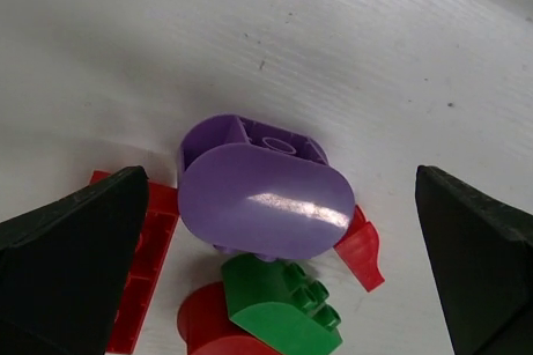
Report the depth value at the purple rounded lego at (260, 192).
14.9 centimetres

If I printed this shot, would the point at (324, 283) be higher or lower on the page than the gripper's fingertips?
lower

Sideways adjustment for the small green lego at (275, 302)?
0.2 centimetres left

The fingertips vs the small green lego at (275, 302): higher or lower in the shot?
higher

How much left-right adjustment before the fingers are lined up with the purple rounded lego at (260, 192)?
0.6 centimetres left

